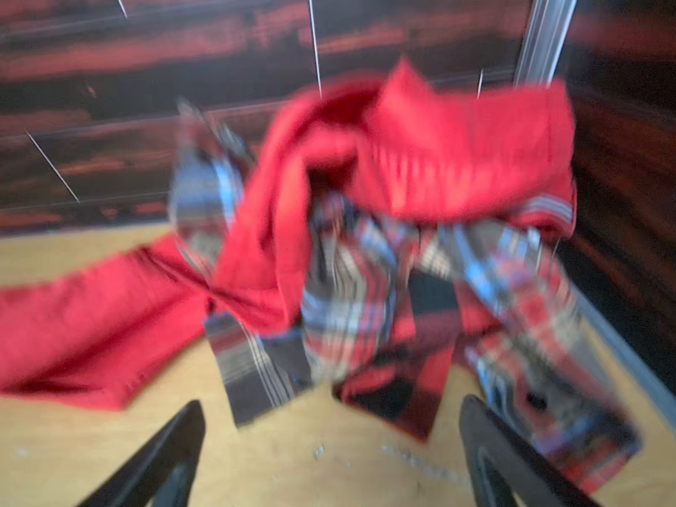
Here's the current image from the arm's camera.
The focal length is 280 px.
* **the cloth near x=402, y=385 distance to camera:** 22.9 centimeters.
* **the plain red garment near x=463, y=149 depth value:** 21.5 centimeters.
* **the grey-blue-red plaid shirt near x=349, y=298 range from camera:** 20.3 centimeters.
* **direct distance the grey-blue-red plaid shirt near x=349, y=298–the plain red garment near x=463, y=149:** 13.4 centimeters.
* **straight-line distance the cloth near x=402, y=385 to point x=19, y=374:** 30.1 centimeters.
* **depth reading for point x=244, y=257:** 21.8 centimeters.
